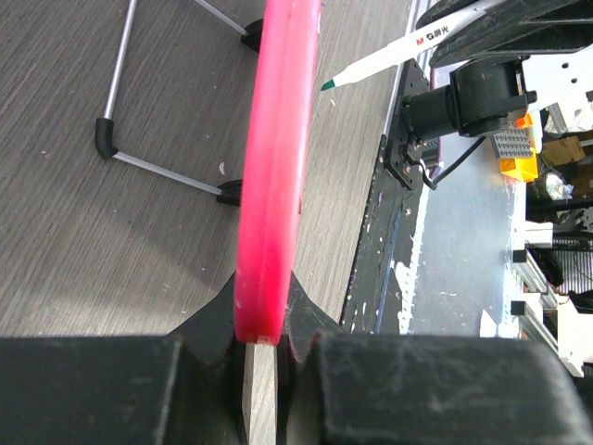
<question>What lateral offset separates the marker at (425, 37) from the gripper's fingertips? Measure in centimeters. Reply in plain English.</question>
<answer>I need to move sideways to line up with the marker at (425, 37), and the move is 7.3 centimeters right.</answer>
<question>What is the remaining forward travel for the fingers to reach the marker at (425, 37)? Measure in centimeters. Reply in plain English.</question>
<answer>Looking down the gripper's axis, the fingertips are behind the marker at (425, 37) by 9.6 centimeters.</answer>
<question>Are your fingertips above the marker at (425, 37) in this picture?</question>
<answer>No.</answer>
